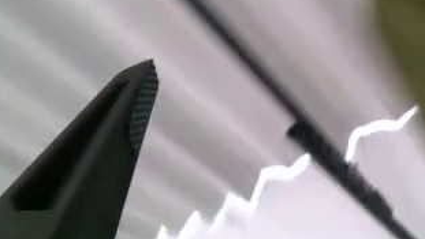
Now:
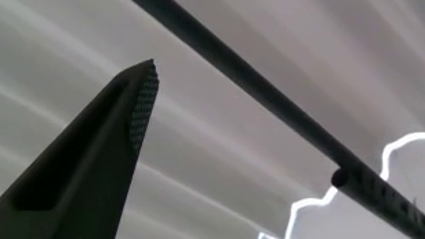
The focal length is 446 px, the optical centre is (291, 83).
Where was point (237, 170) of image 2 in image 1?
[214, 132]
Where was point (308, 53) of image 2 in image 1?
[293, 33]
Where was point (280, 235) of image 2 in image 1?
[247, 197]
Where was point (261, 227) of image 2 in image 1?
[230, 187]
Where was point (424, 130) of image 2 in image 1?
[391, 118]
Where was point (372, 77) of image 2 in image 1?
[349, 63]
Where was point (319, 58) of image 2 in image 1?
[302, 38]
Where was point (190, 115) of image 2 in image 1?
[178, 75]
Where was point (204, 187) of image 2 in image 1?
[182, 144]
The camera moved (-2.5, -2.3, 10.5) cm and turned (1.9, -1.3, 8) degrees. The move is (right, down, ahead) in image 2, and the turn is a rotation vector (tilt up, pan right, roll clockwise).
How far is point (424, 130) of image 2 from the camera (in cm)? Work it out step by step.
Same point in image 1: (391, 118)
Lens distortion: small
With the camera's turn undone = (391, 118) rotated by (-1.9, 1.3, -8) degrees = (407, 118)
Shift in x = 407 - 424 = -17 px
Pixels from centre = 407 - 291 = 116 px
Depth = (focal length * move right - pixels from centre * move ahead) / shift = (446 * (-2.5) - 116 * 10.5) / (-17) = (-1115 - 1218) / (-17) = -2333 / (-17) = 137.2 cm
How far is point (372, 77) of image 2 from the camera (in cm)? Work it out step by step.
Same point in image 1: (349, 63)
Lens distortion: small
With the camera's turn undone = (349, 63) rotated by (-1.9, 1.3, -8) degrees = (357, 69)
Shift in x = 357 - 372 = -15 px
Pixels from centre = 357 - 291 = 66 px
Depth = (focal length * move right - pixels from centre * move ahead) / shift = (446 * (-2.5) - 66 * 10.5) / (-15) = (-1115 - 693) / (-15) = -1808 / (-15) = 120.5 cm
